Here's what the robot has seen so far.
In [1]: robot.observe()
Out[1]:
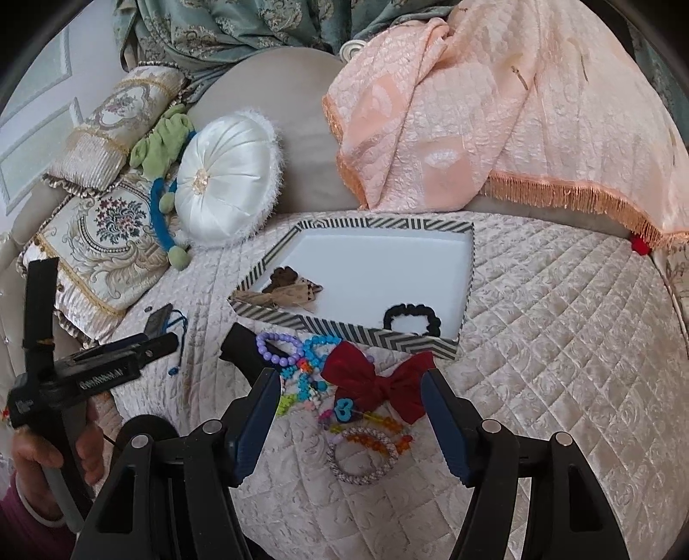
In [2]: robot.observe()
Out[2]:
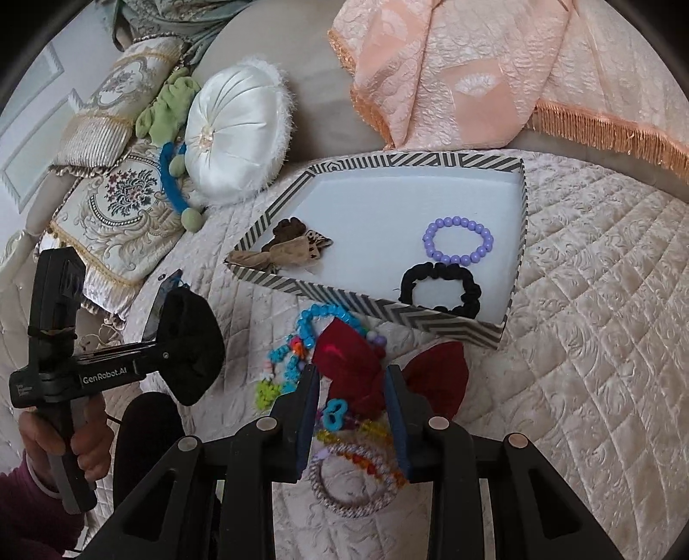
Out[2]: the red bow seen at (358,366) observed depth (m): 0.175
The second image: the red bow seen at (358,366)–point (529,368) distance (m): 0.121
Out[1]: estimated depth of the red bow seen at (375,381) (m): 0.237
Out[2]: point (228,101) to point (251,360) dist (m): 0.537
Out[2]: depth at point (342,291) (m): 0.205
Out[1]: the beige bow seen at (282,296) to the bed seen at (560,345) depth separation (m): 0.133
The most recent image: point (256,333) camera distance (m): 0.270
